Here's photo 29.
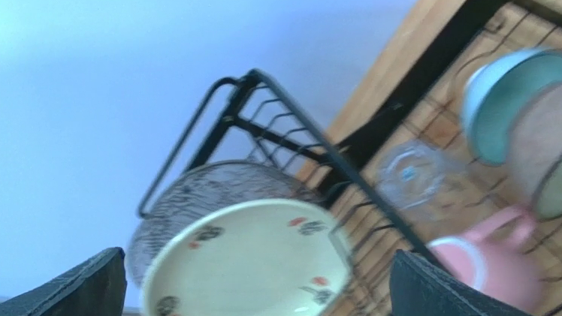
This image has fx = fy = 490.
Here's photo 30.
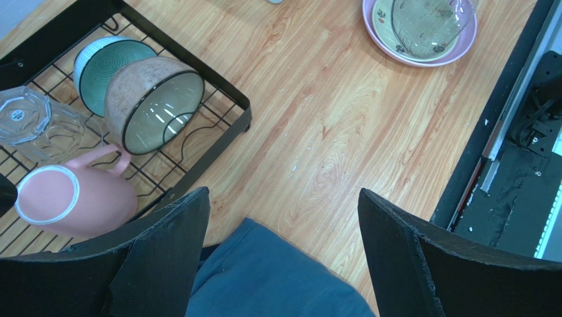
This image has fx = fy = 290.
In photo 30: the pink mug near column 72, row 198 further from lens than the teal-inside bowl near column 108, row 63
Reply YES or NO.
NO
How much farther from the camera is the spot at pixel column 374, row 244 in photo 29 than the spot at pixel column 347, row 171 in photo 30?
15.3 centimetres
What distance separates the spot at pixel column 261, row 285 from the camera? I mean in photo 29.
36.4 centimetres
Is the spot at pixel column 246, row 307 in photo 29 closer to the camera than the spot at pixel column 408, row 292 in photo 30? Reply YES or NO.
NO
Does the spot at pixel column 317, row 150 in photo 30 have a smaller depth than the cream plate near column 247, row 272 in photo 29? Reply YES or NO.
NO
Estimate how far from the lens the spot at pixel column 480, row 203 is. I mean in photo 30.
43.3 centimetres
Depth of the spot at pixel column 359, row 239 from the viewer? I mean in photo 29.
60.1 centimetres
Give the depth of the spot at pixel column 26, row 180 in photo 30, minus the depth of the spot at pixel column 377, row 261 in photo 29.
-30.7 centimetres
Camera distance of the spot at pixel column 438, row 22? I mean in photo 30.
49.8 centimetres
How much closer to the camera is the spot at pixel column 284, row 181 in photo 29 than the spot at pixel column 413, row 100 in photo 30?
12.8 centimetres
